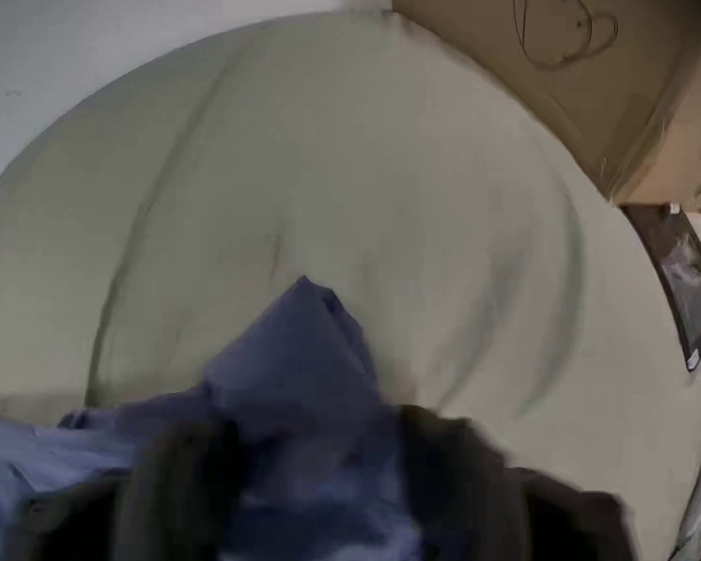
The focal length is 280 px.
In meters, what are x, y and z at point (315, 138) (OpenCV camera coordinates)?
(-0.021, -0.092, 0.164)

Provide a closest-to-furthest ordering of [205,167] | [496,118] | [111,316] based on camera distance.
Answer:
[111,316] < [205,167] < [496,118]

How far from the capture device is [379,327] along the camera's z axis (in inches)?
4.50

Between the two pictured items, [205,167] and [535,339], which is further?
[205,167]

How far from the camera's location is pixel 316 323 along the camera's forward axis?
0.377 feet

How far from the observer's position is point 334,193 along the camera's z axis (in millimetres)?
143

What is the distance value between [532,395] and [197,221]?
0.19 meters

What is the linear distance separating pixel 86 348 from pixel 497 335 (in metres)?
0.21

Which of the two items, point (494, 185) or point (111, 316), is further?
point (494, 185)

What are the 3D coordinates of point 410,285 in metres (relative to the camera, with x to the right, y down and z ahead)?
(0.027, 0.002, 0.123)

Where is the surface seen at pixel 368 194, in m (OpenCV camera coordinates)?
(0.010, -0.046, 0.144)

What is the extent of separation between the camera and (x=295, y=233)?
0.432 feet

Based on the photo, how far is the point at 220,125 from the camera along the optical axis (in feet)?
0.57

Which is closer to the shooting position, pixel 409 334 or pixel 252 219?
pixel 409 334

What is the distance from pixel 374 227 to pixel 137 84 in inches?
16.62

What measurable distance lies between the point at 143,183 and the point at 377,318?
7.13 inches

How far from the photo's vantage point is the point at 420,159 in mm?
158

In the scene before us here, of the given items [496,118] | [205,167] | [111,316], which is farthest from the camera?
[496,118]

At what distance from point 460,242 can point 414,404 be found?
0.08 meters

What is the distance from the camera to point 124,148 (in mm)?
172

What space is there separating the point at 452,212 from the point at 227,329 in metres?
0.13

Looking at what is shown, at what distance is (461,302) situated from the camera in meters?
0.12

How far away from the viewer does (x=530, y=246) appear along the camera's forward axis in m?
0.14
